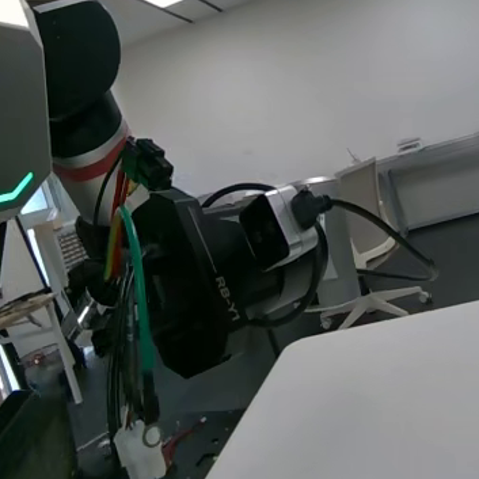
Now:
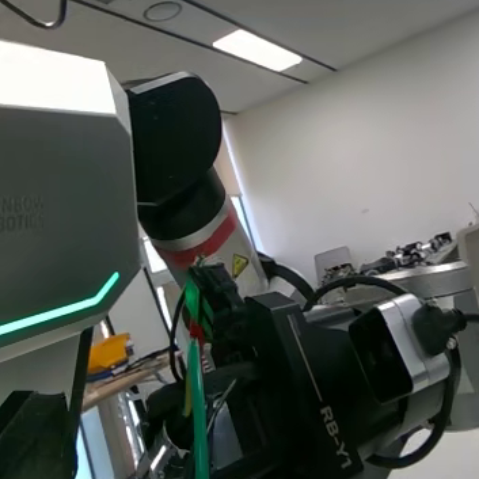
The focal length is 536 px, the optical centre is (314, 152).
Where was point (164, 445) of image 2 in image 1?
[87, 305]
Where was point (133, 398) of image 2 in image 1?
[3, 340]
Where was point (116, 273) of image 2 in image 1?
[30, 173]
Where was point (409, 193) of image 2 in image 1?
[291, 137]
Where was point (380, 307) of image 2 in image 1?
[266, 194]
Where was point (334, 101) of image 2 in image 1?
[220, 42]
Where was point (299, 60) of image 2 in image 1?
out of view
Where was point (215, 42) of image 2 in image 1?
out of view
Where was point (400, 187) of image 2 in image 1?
[283, 132]
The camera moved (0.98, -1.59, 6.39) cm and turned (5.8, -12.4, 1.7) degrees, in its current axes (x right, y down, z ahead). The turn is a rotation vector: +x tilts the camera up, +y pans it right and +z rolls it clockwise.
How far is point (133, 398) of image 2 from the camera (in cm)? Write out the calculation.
Match in image 1: (3, 340)
Lens distortion: small
Corrected for the turn = (3, 340) rotated by (-5.8, 12.4, -1.7) degrees = (140, 390)
Disparity in y = 390 - 398 = -8 px, too small to triangulate
Estimated depth ≈ 343.4 cm
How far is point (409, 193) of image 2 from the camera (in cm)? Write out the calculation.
Match in image 1: (291, 137)
Lens distortion: small
Corrected for the turn = (291, 137) rotated by (-5.8, 12.4, -1.7) degrees = (409, 191)
Disparity in y = 191 - 193 = -2 px, too small to triangulate
Estimated depth ≈ 496.7 cm
